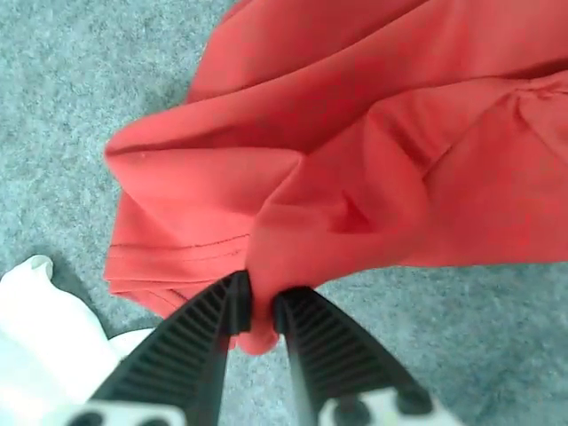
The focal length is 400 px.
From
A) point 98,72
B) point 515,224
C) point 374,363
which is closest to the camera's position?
point 374,363

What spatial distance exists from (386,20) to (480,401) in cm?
19.0

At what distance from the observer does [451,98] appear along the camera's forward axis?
0.173 metres

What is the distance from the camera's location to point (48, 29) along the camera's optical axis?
0.214m

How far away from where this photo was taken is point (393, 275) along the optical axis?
204 mm

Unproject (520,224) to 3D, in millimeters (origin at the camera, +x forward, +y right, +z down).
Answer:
(174, 103, 5)

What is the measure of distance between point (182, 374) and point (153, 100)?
6.39 inches

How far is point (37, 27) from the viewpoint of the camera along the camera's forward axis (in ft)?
0.706

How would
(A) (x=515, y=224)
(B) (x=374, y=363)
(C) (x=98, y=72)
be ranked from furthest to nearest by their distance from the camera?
(C) (x=98, y=72) → (A) (x=515, y=224) → (B) (x=374, y=363)

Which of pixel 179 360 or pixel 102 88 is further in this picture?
pixel 102 88

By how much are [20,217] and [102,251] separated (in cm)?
5.3

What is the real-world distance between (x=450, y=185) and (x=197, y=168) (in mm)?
113

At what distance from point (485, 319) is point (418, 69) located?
0.125 meters

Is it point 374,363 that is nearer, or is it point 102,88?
point 374,363

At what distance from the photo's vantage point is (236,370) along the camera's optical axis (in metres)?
0.223

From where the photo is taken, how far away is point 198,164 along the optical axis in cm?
18.1

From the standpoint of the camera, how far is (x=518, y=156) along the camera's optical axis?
17.3 cm

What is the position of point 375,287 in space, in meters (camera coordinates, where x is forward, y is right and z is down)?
(0.206, 0.048, 0.038)

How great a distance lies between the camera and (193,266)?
198mm

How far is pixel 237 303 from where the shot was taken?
11.8cm

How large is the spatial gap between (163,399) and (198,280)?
12.0cm

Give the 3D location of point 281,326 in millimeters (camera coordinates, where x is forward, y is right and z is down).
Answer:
(120, 0, 34)
